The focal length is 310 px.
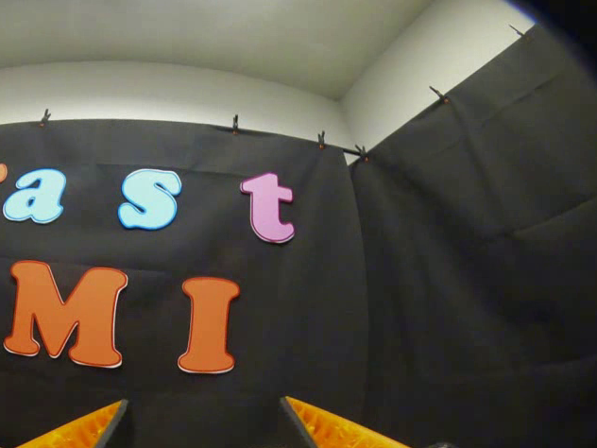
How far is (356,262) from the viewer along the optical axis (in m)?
0.931

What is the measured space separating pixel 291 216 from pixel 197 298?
0.378 meters

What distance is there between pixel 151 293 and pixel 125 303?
2.74 inches

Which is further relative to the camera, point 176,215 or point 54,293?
point 176,215

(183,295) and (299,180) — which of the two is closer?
(183,295)

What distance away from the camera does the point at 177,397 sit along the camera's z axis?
1.875 ft

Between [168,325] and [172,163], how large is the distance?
0.509 m

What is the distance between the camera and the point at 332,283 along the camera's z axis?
2.842 ft

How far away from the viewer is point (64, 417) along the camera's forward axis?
0.433 metres

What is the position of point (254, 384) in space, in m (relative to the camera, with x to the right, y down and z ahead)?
(-0.087, 0.439, 0.665)

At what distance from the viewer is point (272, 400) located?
66.7cm

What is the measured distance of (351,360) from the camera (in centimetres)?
80.9

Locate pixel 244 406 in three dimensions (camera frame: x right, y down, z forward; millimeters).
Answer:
(-105, 499, 631)

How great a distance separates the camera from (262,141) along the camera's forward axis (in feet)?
3.231

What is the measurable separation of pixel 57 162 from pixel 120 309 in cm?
51.3

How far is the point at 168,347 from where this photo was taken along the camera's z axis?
2.011 feet

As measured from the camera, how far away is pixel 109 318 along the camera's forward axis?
22.68 inches

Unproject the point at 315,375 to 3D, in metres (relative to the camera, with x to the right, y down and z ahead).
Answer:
(0.071, 0.442, 0.742)

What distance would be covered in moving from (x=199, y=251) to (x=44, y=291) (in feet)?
1.326

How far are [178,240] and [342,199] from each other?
21.16 inches
